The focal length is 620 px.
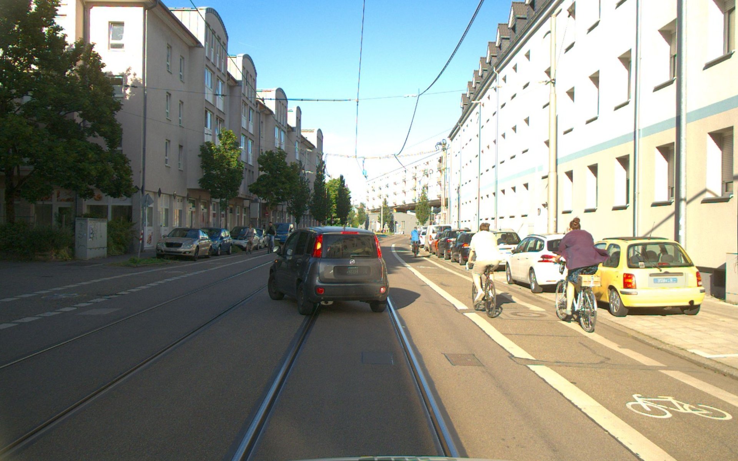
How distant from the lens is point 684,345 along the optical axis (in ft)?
28.8

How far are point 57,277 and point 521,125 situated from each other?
22522 mm

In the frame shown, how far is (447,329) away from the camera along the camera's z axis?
972cm

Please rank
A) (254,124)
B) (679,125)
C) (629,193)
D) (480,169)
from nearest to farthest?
(679,125) → (629,193) → (480,169) → (254,124)

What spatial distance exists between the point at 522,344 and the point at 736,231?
7.65 metres

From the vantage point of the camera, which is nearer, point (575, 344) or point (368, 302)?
point (575, 344)

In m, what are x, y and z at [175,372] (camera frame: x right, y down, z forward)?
(-2.11, 1.47, 6.56)

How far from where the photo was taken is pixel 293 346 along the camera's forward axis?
818cm

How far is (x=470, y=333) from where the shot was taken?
30.9 ft

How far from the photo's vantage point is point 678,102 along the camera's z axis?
15979 mm

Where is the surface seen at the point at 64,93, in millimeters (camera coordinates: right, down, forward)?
(-12983, -5306, 25925)

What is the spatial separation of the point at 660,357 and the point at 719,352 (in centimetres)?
84

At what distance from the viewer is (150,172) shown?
112 feet

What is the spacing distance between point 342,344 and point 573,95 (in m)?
19.7

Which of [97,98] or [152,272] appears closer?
[152,272]

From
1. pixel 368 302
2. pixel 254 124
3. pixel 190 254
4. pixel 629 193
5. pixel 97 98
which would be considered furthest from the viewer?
pixel 254 124

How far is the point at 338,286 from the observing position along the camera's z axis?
1054 cm

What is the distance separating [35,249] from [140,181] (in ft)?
31.4

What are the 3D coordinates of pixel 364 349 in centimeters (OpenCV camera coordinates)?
(-14, 150, 794)

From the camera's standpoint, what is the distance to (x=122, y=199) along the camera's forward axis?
109ft

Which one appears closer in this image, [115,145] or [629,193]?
[629,193]

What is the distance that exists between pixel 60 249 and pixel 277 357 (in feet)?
66.0

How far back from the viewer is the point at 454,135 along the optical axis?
62586 millimetres
